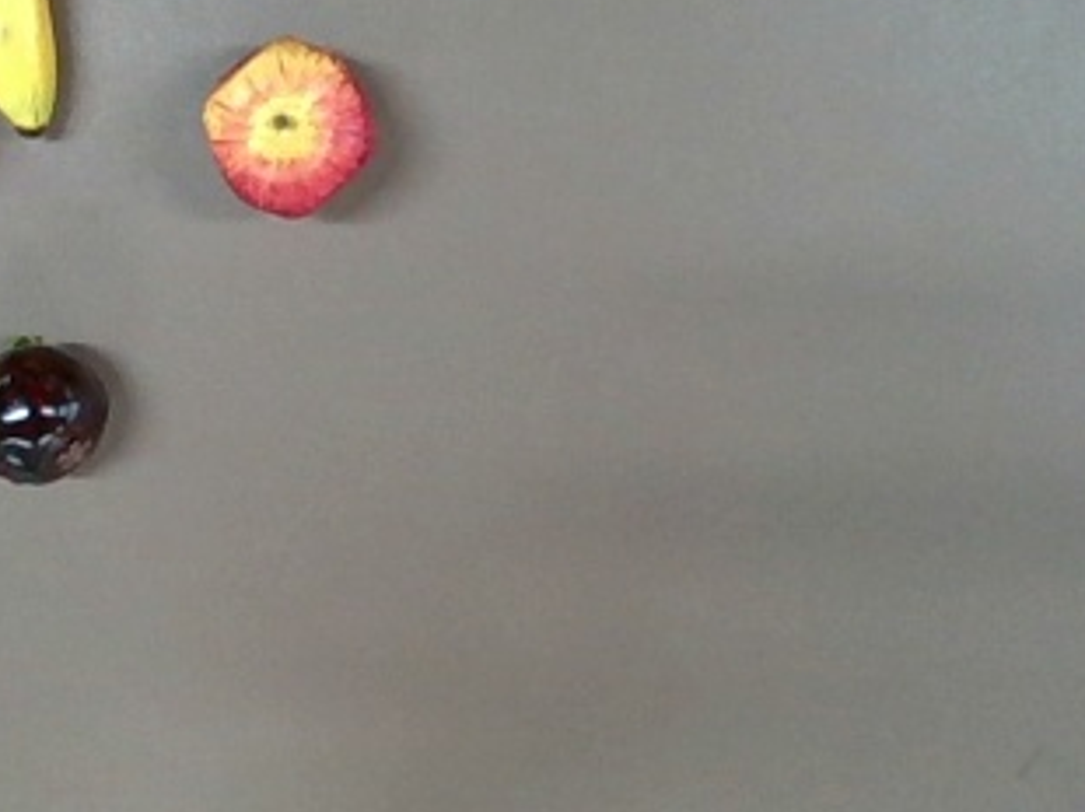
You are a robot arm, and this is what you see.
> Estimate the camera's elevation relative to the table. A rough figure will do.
0.61 m.
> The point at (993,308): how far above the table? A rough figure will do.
0.00 m.
